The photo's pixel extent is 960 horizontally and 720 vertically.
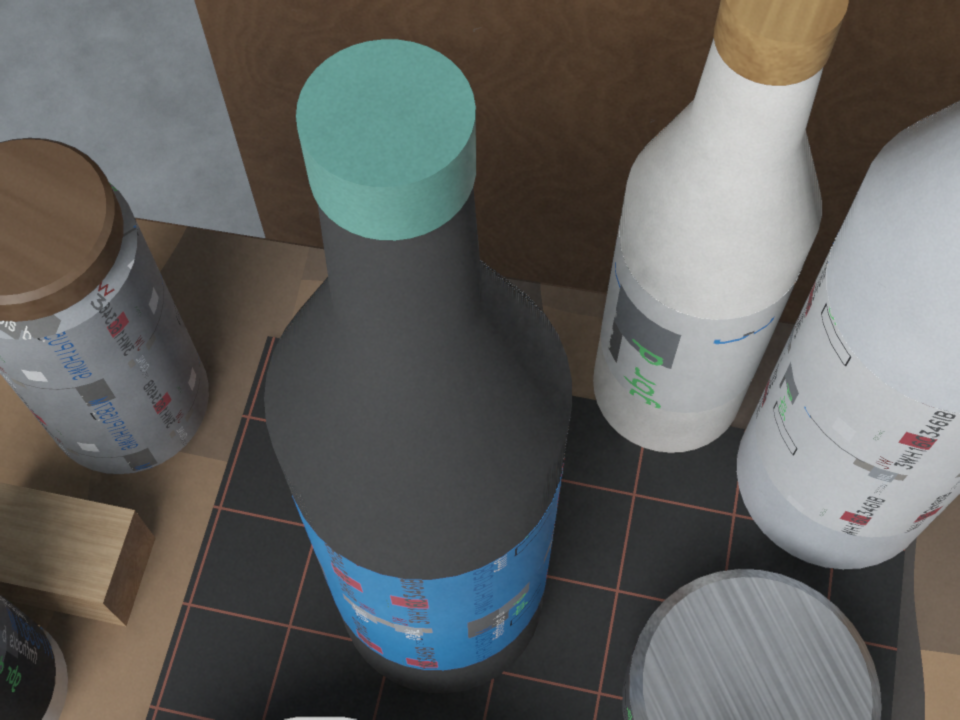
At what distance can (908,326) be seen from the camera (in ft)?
1.10

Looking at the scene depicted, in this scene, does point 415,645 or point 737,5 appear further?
point 415,645

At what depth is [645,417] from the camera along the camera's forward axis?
0.49m

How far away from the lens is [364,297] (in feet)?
0.82

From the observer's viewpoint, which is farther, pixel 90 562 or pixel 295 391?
pixel 90 562

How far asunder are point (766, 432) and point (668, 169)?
0.12 meters

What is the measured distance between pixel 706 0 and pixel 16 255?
566 mm

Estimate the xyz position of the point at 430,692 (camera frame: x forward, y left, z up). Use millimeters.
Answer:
(475, 18, -120)

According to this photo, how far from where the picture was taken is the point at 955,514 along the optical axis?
1.658ft

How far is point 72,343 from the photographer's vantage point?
41.0cm

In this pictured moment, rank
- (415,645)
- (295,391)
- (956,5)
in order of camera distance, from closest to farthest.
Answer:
(295,391), (415,645), (956,5)

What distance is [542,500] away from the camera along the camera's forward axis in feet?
1.09

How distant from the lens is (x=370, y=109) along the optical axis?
0.22 meters

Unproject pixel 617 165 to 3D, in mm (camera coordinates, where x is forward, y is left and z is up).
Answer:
(1022, -107, 151)

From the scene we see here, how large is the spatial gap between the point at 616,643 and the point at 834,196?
0.61 meters

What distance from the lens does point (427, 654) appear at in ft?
1.37

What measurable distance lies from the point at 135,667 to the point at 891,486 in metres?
0.28

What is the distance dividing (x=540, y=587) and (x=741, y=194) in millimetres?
144

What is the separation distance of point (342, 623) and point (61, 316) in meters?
0.16

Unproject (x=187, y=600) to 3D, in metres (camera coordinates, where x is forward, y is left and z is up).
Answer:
(0.491, 0.109, -0.090)

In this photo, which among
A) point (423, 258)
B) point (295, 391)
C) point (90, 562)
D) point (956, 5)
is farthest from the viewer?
point (956, 5)

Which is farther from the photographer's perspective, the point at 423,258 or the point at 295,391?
the point at 295,391

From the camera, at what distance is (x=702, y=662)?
0.45 meters
